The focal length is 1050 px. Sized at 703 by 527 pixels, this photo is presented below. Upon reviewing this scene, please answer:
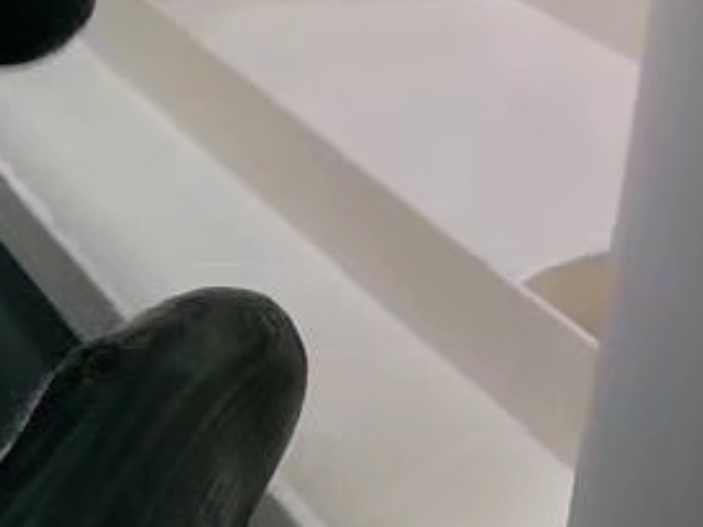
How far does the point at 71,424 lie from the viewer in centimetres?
7.4

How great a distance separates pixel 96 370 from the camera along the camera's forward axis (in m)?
0.08

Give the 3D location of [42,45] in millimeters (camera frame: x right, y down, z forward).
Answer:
(-27, -19, 96)

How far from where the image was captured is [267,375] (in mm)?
92

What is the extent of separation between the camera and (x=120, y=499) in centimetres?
7.0

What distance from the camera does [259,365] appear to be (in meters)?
0.09

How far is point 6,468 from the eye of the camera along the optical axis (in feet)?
0.23

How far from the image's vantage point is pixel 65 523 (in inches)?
2.65

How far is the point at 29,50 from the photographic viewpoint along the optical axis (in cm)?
9.6

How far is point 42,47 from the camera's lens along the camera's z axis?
0.10 meters
